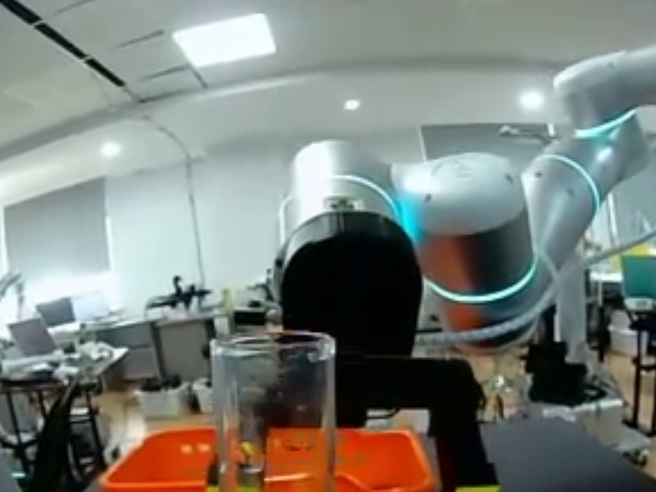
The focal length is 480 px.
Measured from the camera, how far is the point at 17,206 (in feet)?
17.42

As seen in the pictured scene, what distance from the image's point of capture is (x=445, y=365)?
0.23 meters

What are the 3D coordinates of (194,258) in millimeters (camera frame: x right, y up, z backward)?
(-1452, -112, -5191)

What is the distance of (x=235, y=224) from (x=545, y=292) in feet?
16.21

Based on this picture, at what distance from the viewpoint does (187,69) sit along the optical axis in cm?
332.9

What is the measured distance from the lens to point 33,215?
17.379 ft

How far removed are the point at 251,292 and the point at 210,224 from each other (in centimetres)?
127.2

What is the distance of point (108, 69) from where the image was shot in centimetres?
297.7

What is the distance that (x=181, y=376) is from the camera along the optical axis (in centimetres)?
388.6

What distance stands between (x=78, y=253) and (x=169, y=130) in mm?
2098

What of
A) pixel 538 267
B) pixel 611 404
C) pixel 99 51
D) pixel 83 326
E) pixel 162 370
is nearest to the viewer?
pixel 538 267

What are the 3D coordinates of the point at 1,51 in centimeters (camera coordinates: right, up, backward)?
(-183.2, 130.2, -223.6)

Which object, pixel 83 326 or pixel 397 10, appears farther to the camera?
pixel 83 326

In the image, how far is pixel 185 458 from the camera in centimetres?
47.9

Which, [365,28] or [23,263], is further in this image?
[23,263]

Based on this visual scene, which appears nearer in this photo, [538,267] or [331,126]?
[538,267]

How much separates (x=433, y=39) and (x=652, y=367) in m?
2.62

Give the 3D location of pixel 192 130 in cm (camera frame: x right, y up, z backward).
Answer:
(-125.8, 115.5, -447.2)

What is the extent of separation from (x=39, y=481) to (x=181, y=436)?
515mm

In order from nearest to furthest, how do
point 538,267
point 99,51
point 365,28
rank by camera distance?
point 538,267 → point 99,51 → point 365,28

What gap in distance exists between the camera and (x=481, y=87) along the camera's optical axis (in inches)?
162.02

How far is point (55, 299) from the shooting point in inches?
202.45

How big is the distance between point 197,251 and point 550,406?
4137mm
